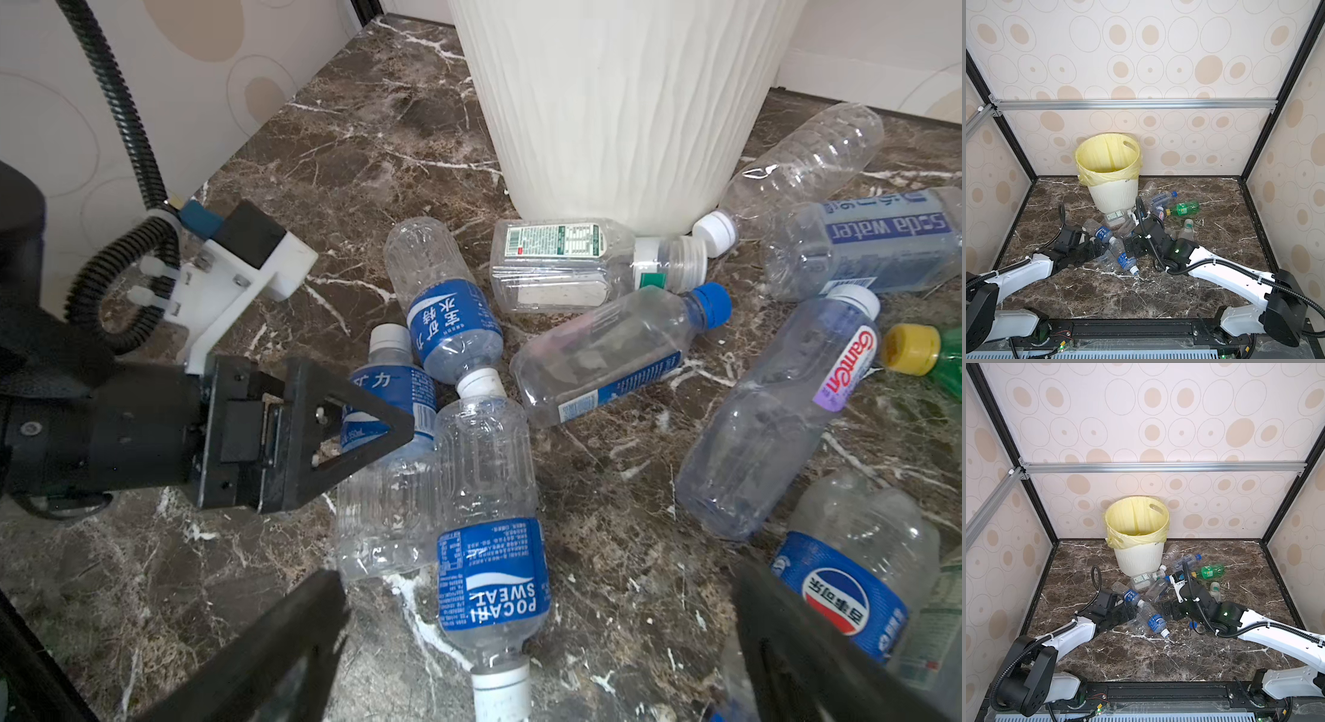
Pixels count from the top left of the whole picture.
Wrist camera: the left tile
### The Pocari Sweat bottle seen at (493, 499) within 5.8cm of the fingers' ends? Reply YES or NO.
NO

